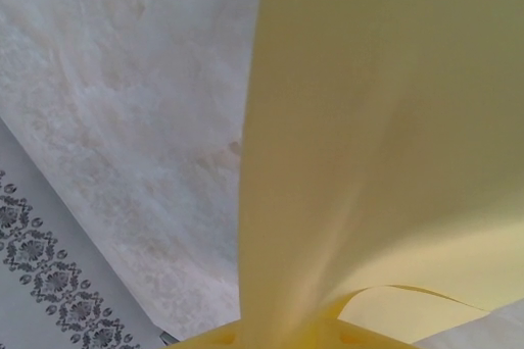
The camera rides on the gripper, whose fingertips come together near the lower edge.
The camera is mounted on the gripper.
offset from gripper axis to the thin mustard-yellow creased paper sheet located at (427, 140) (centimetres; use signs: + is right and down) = (+3.4, -3.9)
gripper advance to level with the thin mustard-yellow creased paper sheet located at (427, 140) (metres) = 0.025
